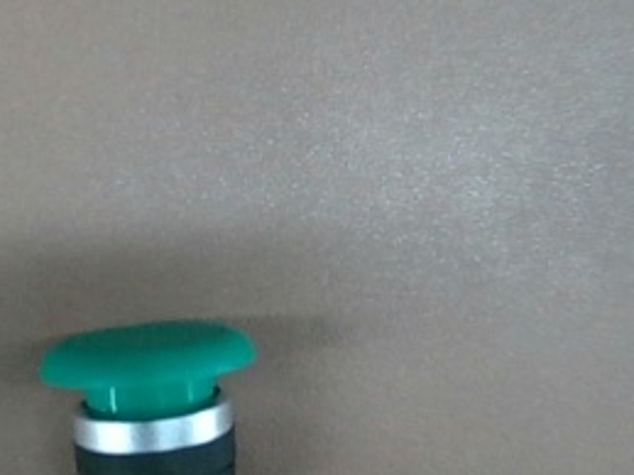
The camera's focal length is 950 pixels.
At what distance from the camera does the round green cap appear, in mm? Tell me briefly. Roughly 168 mm.
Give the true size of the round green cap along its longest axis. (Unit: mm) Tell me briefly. About 37 mm, I think.
